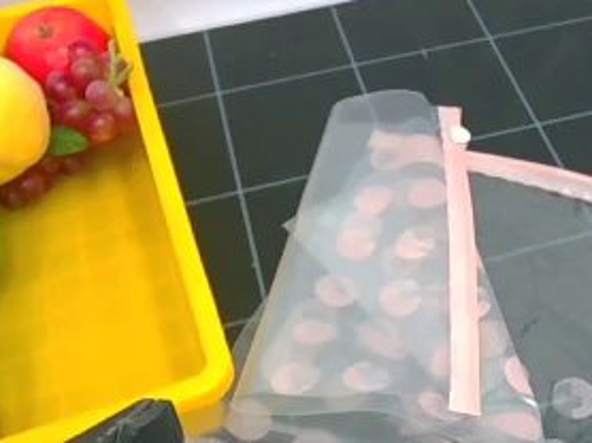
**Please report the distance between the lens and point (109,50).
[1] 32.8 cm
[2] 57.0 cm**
[2]

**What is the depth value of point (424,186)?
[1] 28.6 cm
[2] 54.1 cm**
[2]

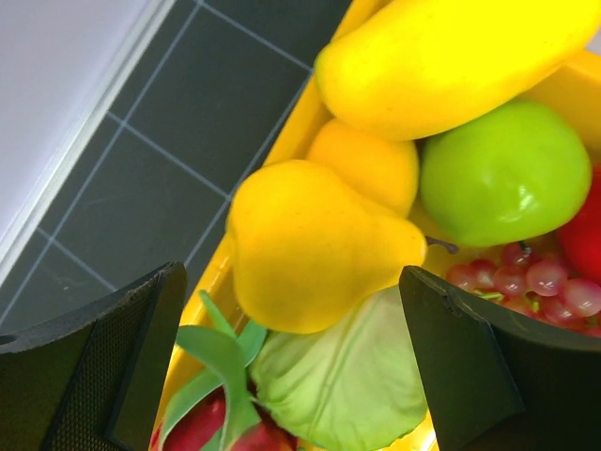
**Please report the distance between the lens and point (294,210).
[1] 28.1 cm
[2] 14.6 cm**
[2]

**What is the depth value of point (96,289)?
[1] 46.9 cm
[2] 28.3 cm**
[2]

